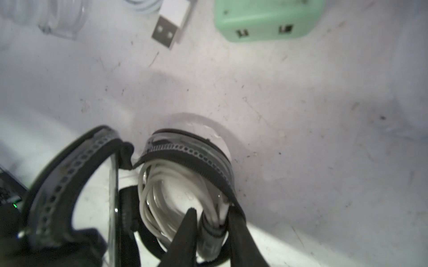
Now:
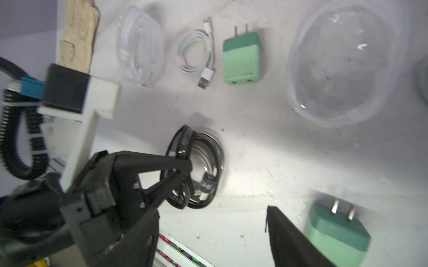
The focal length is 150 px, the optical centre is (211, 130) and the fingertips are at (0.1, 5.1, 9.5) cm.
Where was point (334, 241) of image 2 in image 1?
out of view
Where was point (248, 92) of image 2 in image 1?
[274, 61]
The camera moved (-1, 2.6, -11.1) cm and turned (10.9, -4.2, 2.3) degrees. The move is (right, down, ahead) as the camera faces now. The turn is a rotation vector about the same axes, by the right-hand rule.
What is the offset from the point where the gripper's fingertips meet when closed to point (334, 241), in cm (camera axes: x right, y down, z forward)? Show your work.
Same point in image 1: out of view, so can't triangulate
Depth ≈ 13.8 cm
Right of the camera ≈ 11.3 cm
Down from the camera ≈ 9.5 cm
Offset = (right, down, depth) - fingertips = (11.3, 9.5, 13.8) - (0.1, 5.1, 9.5) = (11.2, 4.4, 4.3) cm
Would closing now pinch that exact spot? no
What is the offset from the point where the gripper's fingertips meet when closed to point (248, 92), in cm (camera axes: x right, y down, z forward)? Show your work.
Same point in image 1: (274, 61)
Lens distortion: small
Corrected for the turn = (274, 61) rotated by (-10.9, 4.2, -2.3) degrees = (280, 89)
Parallax in x = 280 - 248 = 32 px
Pixels from centre = 280 - 211 = 69 px
Depth = (focal length · move right - pixels from centre · move ahead) / parallax = (150 · (-1) - 69 · (-11.1)) / 32 = (-150 - (-765.9)) / 32 = 615.9 / 32 = 19.2 cm
Right of the camera ≈ 4.7 cm
Down from the camera ≈ -4.6 cm
Offset = (right, down, depth) - fingertips = (4.7, -4.6, 19.2) - (0.1, 5.1, 9.5) = (4.6, -9.7, 9.7) cm
Would closing now pinch that exact spot? no
